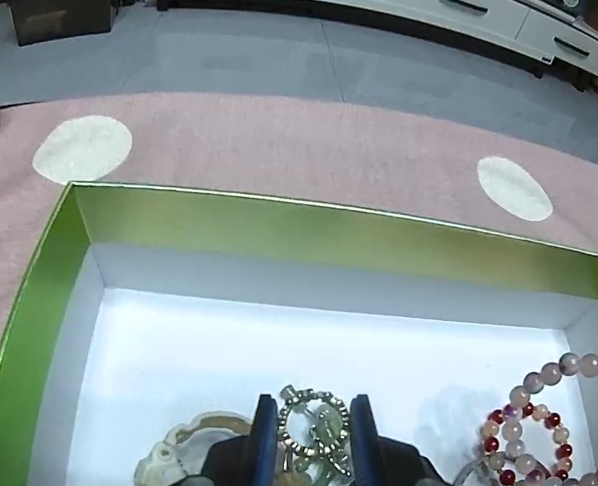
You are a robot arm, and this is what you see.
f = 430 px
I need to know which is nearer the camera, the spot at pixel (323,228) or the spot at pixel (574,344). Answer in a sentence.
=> The nearer one is the spot at pixel (323,228).
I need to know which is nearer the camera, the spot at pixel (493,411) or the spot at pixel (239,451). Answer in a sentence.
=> The nearer one is the spot at pixel (239,451).
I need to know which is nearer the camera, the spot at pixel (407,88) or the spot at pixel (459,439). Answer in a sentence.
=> The nearer one is the spot at pixel (459,439).
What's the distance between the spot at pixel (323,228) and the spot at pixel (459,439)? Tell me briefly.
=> Around 12.0 cm, point to point.
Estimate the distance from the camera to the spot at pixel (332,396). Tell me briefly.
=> Approximately 18.5 cm.
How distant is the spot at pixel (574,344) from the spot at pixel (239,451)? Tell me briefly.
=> Looks like 22.5 cm.
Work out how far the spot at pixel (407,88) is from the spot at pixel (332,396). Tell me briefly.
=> Looks like 131.5 cm.
